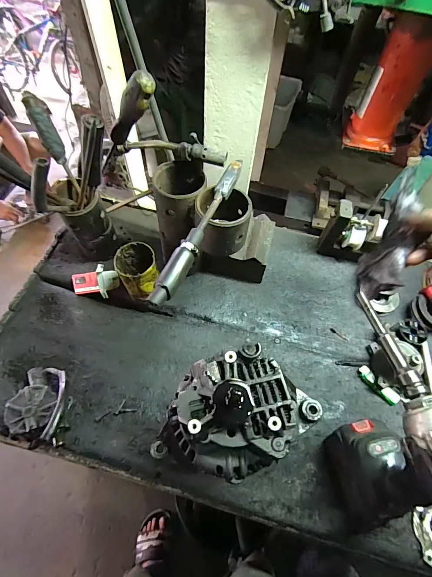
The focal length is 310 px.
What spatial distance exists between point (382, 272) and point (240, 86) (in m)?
0.48

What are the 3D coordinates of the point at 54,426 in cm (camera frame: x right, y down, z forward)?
(-24.0, 20.4, 46.5)

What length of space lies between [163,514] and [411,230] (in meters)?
1.20

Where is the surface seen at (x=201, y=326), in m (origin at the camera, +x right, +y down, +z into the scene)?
(-0.029, 0.076, 0.636)

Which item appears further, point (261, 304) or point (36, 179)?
point (261, 304)

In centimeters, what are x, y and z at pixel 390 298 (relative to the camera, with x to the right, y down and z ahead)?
(36.5, 2.1, 65.6)

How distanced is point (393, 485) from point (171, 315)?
45.3cm

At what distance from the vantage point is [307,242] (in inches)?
29.20

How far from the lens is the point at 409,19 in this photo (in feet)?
1.90

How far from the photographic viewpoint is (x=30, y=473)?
1.16 m

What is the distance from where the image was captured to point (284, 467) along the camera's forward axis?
517 millimetres

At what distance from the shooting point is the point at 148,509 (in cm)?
111.7

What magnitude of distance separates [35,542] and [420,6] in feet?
5.62

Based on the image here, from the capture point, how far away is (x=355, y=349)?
61.7 centimetres

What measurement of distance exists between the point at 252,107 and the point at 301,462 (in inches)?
27.25

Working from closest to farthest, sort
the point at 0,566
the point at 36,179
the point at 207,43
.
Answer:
the point at 36,179 → the point at 207,43 → the point at 0,566

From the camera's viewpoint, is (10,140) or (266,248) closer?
(266,248)

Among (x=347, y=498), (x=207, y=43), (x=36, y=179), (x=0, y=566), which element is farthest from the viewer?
(x=0, y=566)

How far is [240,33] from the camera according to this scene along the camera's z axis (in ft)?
1.86

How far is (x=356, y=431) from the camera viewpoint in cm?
45.2

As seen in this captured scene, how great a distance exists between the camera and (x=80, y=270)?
67.7 centimetres

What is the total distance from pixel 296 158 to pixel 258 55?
211.8 centimetres

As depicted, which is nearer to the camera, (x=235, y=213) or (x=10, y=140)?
(x=235, y=213)
